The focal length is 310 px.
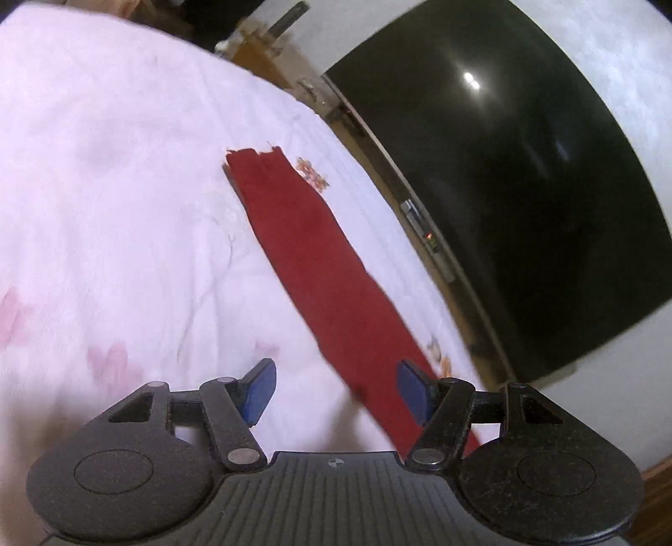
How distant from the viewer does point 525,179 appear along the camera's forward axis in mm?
676

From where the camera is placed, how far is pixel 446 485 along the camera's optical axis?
0.051 m

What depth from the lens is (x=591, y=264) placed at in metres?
0.638

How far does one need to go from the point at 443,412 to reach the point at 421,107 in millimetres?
878

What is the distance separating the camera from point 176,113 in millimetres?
197

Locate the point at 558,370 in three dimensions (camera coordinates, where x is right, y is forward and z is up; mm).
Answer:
(660, 743, -238)

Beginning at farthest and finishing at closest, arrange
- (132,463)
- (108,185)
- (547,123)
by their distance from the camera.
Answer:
(547,123) > (108,185) > (132,463)

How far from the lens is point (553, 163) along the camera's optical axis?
2.054ft

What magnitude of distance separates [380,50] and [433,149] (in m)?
0.364

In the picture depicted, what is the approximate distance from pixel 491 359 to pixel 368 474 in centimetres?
94.5

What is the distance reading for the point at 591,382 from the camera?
91.1 centimetres

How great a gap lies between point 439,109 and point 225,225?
0.787m

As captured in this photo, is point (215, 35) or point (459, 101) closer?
point (459, 101)

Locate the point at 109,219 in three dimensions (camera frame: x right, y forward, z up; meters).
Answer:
(-0.113, 0.125, 0.035)

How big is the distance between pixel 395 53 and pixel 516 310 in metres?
0.822

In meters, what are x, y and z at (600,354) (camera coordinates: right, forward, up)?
(1.025, 0.881, -0.250)

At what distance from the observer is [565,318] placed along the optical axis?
70.6 centimetres

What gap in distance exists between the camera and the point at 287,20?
942 mm

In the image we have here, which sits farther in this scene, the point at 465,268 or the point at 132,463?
the point at 465,268

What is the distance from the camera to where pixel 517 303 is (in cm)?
76.5

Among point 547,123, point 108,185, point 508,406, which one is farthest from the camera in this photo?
point 547,123

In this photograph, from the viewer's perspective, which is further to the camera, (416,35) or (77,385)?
(416,35)

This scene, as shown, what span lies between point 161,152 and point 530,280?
33.66 inches
